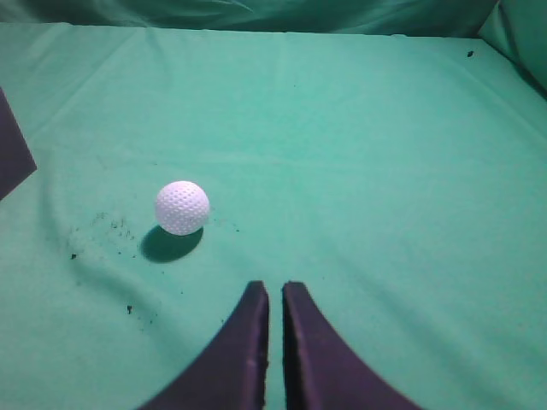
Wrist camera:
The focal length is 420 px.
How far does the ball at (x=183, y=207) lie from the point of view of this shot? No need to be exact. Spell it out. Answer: twenty-nine centimetres
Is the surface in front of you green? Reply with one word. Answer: Yes
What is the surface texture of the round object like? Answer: It is covered in small dimples, like a golf ball.
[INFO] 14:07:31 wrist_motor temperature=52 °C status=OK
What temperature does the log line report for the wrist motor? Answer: 52 °C
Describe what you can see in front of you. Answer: A pale, round, dimpled ball rests on a green surface, casting a dark shadow beneath it. Two dark, narrow gripper fingers reach in from the bottom of the view, and part of a dark object shows at the left edge.
